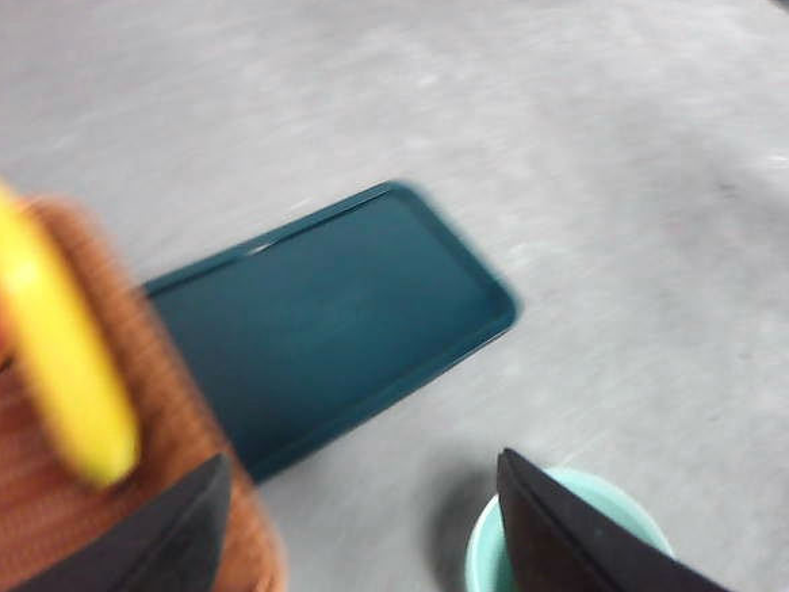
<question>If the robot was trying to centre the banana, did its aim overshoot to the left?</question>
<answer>No</answer>
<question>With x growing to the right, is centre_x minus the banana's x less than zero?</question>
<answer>No</answer>
